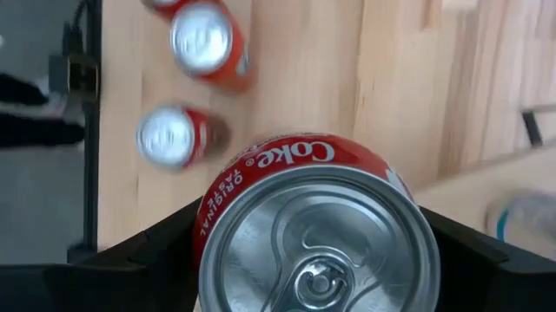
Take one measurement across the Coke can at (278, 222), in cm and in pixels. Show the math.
True span: about 5.9 cm
Edge pixels: (195, 222), (426, 222)
Span in pixels = 426 - 195 = 231 px
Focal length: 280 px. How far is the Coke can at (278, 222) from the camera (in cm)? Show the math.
Distance = focal length * true span / span in pixels = 280 * 5.9 / 231 = 7.2 cm
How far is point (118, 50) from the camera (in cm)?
36.7
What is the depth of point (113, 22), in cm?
36.5
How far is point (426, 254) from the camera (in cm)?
6.9
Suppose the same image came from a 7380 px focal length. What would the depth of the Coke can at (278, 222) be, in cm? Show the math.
Distance = focal length * true span / span in pixels = 7380 * 5.9 / 231 = 188.5 cm
